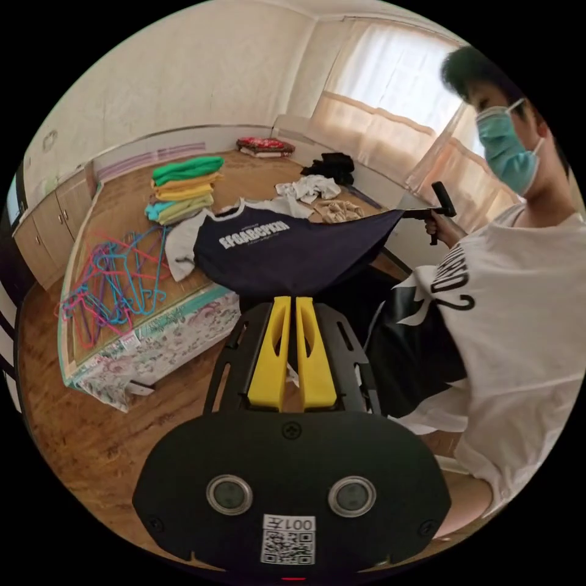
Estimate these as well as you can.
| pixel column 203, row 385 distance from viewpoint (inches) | 30 |
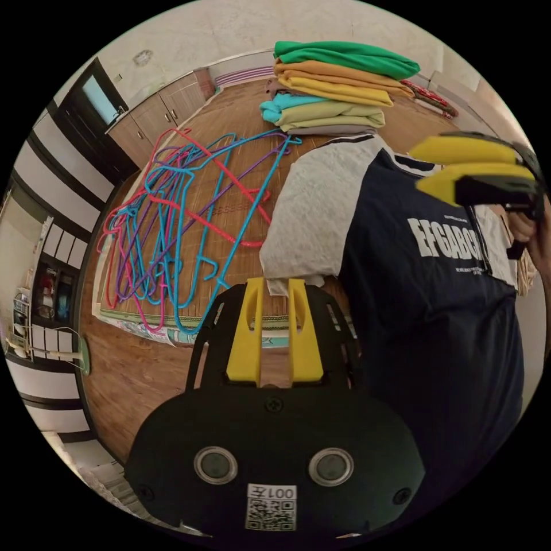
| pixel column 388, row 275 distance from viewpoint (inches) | 7 |
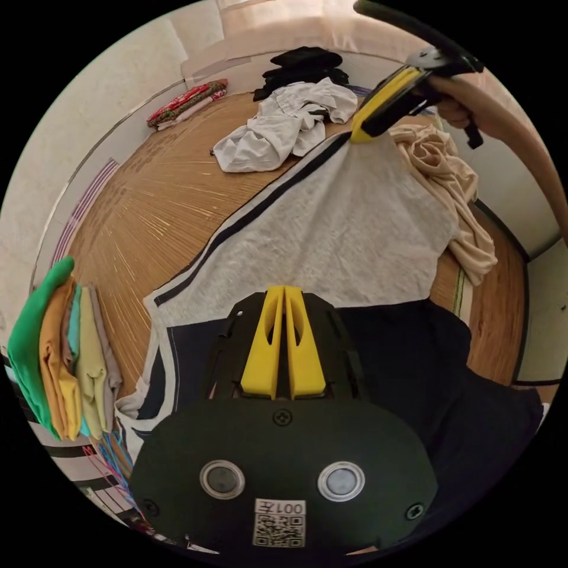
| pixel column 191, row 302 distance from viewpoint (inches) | 8 |
